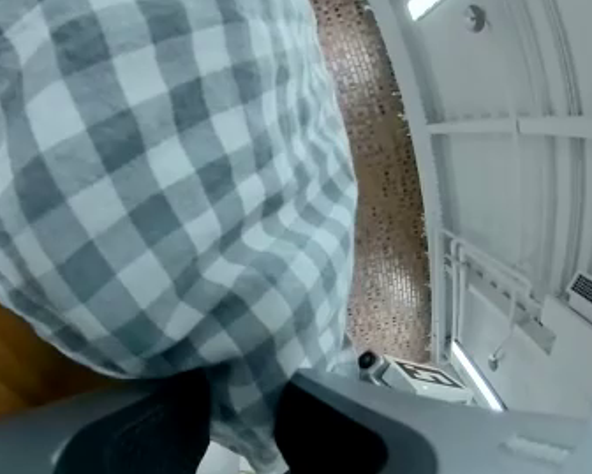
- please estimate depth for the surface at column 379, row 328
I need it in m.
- About 4.324 m
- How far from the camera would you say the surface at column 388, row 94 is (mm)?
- About 3011 mm
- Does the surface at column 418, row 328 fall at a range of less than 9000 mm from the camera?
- Yes
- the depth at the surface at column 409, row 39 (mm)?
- About 2816 mm
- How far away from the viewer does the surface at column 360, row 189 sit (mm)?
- About 3365 mm
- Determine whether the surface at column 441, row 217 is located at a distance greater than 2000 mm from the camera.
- Yes
